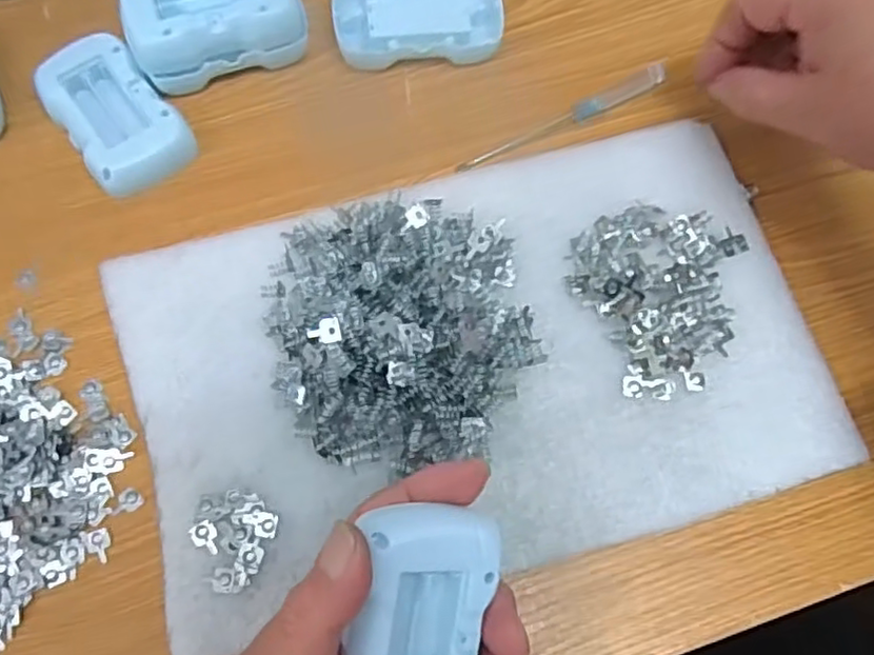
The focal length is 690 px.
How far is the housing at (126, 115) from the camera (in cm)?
34.7
